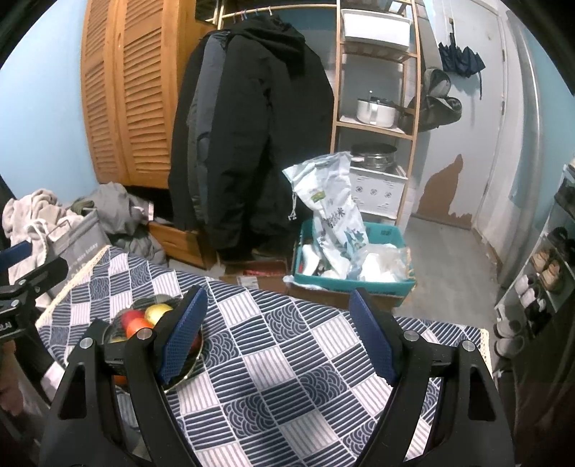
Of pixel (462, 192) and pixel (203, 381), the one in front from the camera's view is pixel (203, 381).
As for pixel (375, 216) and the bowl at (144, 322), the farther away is pixel (375, 216).
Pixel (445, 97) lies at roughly 20 inches from the camera.
